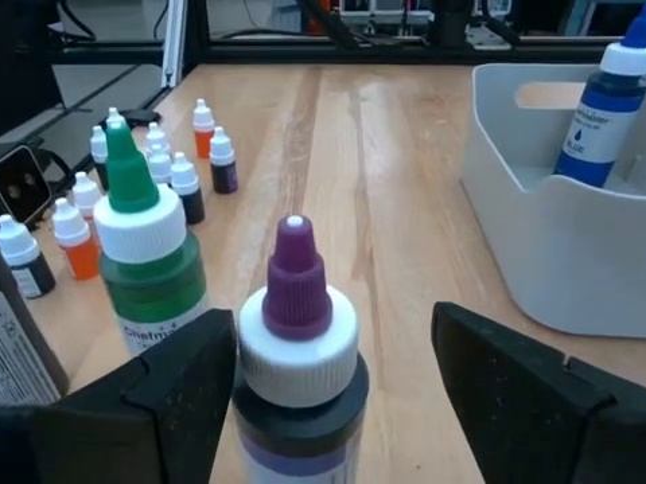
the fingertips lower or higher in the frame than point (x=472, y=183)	lower
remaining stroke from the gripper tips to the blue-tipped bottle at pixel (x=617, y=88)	20 centimetres
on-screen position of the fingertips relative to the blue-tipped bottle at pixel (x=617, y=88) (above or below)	below
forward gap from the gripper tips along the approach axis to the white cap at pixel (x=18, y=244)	11 centimetres
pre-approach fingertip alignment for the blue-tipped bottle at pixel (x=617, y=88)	20 centimetres right, then 5 centimetres up
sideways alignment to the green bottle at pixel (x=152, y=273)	6 centimetres left
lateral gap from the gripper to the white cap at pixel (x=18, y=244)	15 centimetres left
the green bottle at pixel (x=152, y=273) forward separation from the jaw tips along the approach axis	3 centimetres
